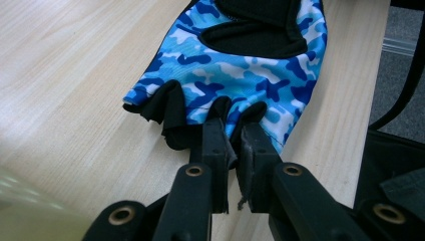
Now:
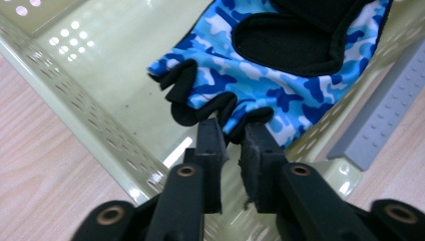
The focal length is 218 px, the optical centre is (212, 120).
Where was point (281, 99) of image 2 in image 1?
moved
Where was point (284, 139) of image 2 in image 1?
moved
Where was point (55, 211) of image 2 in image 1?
out of view
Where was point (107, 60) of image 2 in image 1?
out of view
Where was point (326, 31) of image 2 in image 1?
moved
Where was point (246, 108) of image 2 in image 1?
moved
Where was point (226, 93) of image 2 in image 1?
moved
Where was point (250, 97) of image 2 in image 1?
moved
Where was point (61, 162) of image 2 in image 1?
out of view
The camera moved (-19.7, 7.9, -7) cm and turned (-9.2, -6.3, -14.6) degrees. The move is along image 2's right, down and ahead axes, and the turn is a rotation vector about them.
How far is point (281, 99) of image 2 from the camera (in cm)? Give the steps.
Same point in image 1: it moved, so can't triangulate
Depth ≈ 9.9 cm
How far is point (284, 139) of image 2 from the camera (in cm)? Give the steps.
Same point in image 1: it moved, so can't triangulate
Depth ≈ 10.0 cm
